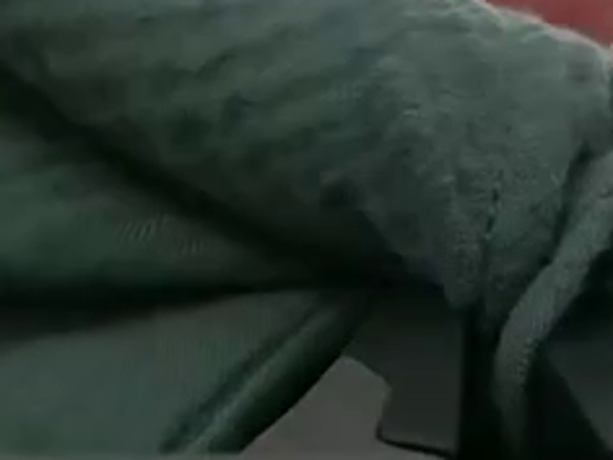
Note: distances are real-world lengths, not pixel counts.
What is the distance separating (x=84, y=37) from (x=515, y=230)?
0.165 feet

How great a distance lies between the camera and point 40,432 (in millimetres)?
87

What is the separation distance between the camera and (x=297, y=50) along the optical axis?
0.295 ft

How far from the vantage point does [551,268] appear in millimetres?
82

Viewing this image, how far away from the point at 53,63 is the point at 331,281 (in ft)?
0.126

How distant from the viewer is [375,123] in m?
0.087

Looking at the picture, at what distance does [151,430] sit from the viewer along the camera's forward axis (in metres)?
0.086

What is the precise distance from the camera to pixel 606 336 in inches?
3.00

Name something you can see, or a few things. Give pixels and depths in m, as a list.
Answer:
- green garment [538,232]: 0.085 m

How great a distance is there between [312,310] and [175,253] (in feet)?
0.053

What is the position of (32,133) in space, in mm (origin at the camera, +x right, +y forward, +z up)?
(-30, 98, 11)

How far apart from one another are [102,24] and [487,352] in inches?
2.10

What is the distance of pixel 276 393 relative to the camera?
8.6 centimetres

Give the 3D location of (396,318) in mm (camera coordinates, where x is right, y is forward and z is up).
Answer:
(9, 83, -8)

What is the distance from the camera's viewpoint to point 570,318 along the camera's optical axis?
3.16 inches
